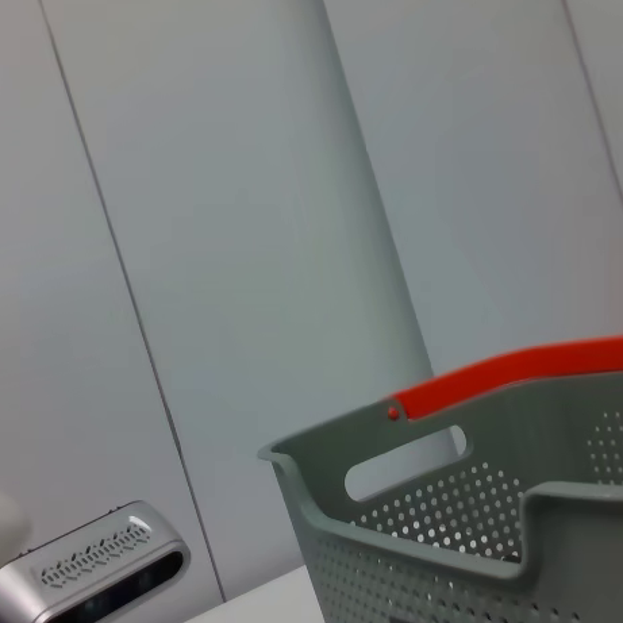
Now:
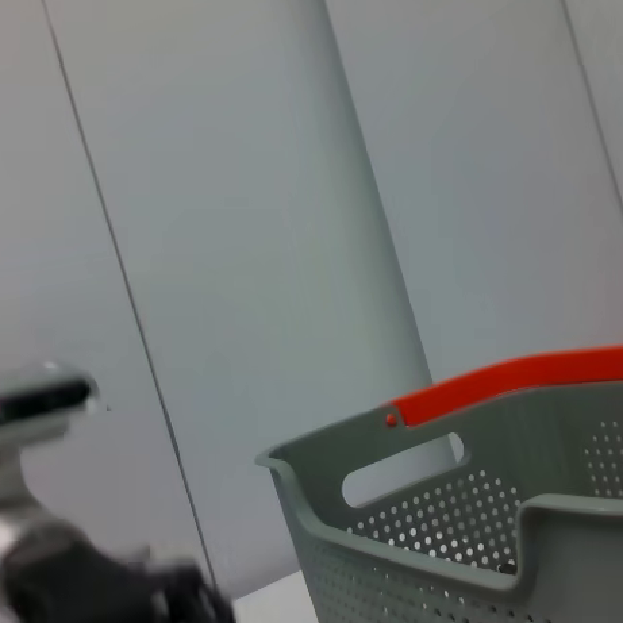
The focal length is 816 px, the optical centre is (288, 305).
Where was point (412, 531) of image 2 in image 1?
[416, 524]
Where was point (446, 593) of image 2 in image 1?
[450, 584]
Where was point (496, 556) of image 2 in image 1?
[500, 547]
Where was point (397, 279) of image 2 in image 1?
[398, 272]
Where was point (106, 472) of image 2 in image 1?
[108, 469]
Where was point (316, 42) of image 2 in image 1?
[314, 36]
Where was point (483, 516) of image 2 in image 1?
[486, 508]
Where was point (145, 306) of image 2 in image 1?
[145, 302]
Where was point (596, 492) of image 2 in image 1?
[600, 481]
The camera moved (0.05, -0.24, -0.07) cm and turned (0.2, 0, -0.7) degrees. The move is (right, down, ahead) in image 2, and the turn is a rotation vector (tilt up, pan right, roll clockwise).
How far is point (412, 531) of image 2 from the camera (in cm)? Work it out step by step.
In image 1: (416, 524)
Lens distortion: small
Without the rotation = (416, 524) rotated by (-0.2, 0, 0.7) degrees = (413, 529)
Parallax in y = 529 - 531 = -2 px, too small to triangulate
Estimated depth: about 62.4 cm
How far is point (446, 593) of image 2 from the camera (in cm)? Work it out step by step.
In image 1: (450, 584)
Lens distortion: small
Without the rotation = (450, 584) rotated by (-0.2, 0, 0.7) degrees = (447, 589)
Parallax in y = 589 - 593 = -4 px, too small to triangulate
Estimated depth: about 37.0 cm
